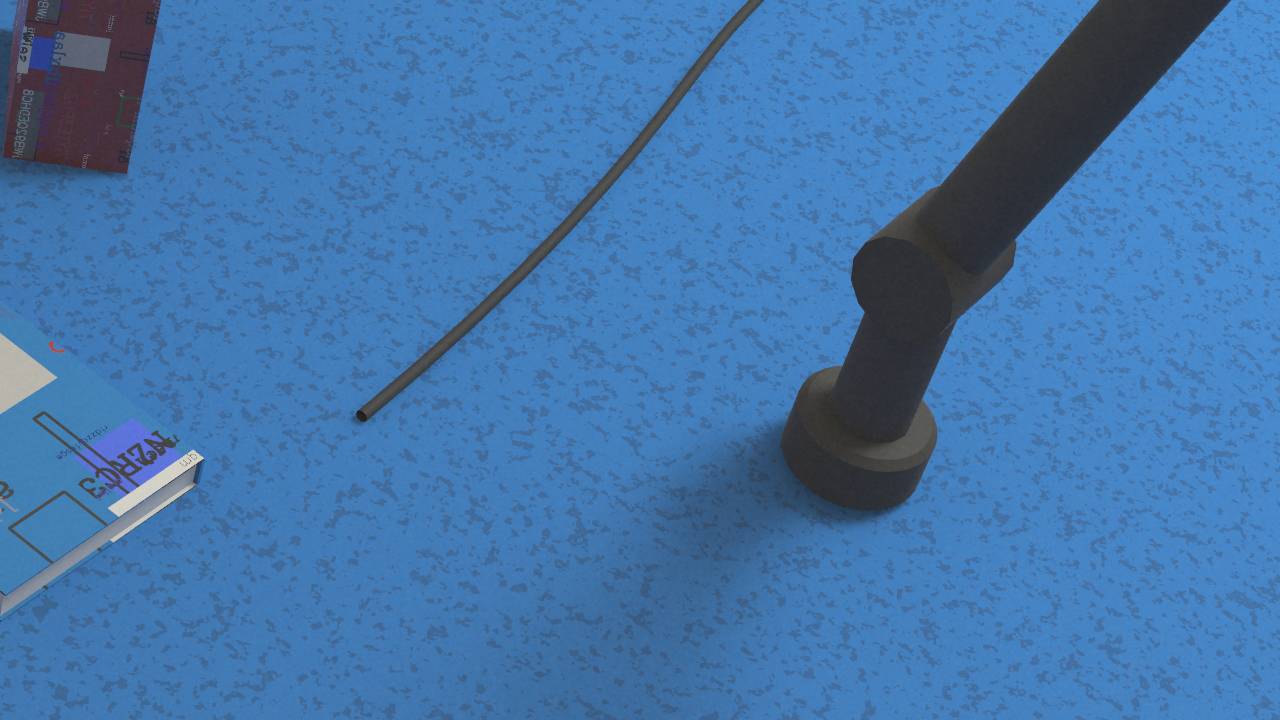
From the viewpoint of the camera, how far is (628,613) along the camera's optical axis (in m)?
1.52

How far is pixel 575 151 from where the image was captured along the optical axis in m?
1.74

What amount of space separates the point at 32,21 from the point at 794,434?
406 millimetres

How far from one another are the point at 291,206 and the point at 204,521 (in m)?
0.22

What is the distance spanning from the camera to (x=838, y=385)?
1.59m

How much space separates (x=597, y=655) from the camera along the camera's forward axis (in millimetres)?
1494

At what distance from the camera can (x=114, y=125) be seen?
5.302ft

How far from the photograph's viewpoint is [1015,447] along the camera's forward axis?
1.66m

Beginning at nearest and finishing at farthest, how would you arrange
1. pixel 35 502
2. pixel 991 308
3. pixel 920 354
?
pixel 35 502 → pixel 920 354 → pixel 991 308

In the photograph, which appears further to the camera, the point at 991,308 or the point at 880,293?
the point at 991,308

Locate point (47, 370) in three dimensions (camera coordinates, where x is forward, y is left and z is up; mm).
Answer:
(1508, 265, -5)

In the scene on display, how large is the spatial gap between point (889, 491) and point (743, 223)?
203 millimetres

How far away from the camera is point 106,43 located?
62.22 inches

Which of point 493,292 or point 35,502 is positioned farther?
point 493,292

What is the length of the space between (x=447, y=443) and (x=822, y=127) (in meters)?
0.35

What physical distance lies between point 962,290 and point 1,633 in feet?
1.47

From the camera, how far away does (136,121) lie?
5.300 feet

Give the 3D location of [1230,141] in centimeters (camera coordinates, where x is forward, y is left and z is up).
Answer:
(188.9, -33.1, 12.3)

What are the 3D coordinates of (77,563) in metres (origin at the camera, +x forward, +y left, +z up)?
(1.454, 0.243, -0.088)

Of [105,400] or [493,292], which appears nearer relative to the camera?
[105,400]

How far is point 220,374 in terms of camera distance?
155.8 centimetres

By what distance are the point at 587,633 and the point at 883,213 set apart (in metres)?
0.36

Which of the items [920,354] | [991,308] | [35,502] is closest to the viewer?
[35,502]
